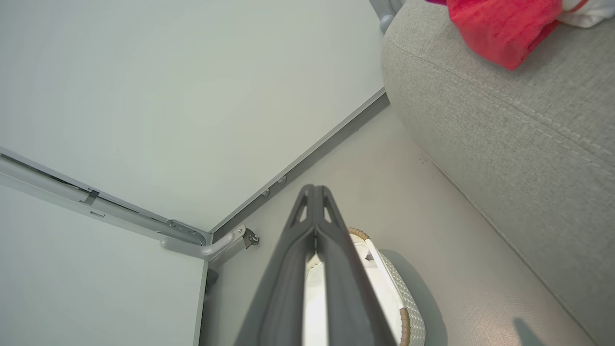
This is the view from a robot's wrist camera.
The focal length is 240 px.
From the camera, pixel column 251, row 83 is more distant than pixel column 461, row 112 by 15.6 inches.
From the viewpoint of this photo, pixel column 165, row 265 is 28.8 inches away.
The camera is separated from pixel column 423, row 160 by 22.3 inches.
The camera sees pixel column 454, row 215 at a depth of 18.2 inches.
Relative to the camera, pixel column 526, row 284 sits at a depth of 13.6 inches.
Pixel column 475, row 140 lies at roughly 8.4 inches from the camera.
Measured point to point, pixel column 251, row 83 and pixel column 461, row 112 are 20.6 inches apart.
